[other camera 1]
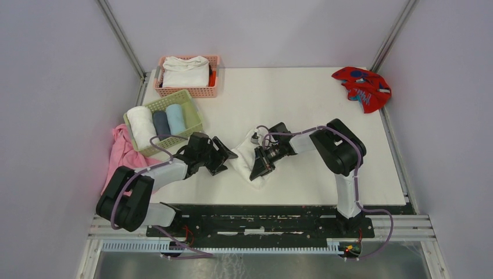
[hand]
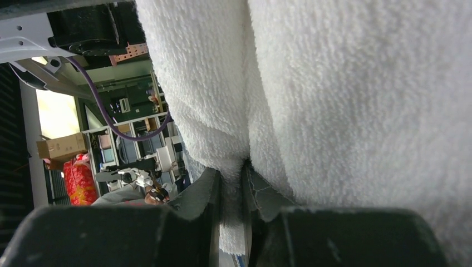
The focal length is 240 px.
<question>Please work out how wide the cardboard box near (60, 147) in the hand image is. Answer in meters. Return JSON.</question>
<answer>{"result_m": 0.30}</answer>
